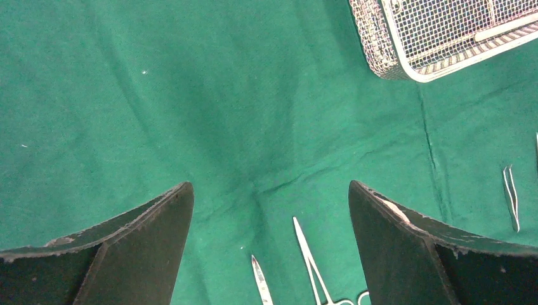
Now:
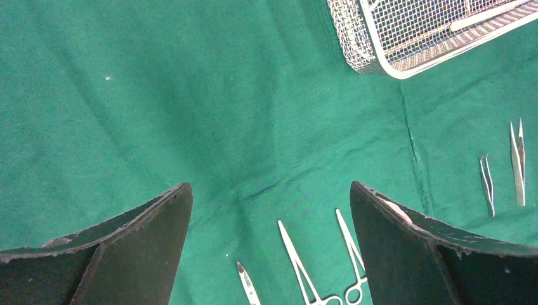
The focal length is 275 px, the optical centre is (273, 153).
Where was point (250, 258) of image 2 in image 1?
[265, 252]
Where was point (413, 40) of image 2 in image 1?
[436, 49]
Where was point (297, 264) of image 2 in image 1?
[310, 263]
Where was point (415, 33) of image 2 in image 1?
[439, 42]
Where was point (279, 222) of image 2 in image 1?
[294, 218]
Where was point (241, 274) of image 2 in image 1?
[254, 268]
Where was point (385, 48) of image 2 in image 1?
[408, 55]
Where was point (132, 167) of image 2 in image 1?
[159, 155]
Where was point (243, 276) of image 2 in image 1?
[257, 271]
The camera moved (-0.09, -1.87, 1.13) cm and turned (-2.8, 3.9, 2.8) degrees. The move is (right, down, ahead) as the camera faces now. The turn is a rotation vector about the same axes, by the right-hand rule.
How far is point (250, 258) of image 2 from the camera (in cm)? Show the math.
In image 1: (265, 252)
Lens distortion: small
Without the rotation = (265, 252) rotated by (2.8, -3.9, -2.8) degrees = (251, 238)
Shift in y = 238 - 258 = -20 px
Pixels from centre = 238 - 153 = 85 px
Depth = (focal length * move down - pixels from centre * move ahead) / shift = (275 * (-1.87) - 85 * 1.13) / (-20) = (-514.25 - 96.05) / (-20) = -610.3 / (-20) = 30.5 cm
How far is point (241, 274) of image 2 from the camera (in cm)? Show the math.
In image 1: (254, 268)
Lens distortion: small
Without the rotation = (254, 268) rotated by (2.8, -3.9, -2.8) degrees = (241, 254)
Shift in y = 254 - 274 = -20 px
Pixels from centre = 254 - 153 = 101 px
Depth = (focal length * move down - pixels from centre * move ahead) / shift = (275 * (-1.87) - 101 * 1.13) / (-20) = (-514.25 - 114.13) / (-20) = -628.38 / (-20) = 31.4 cm
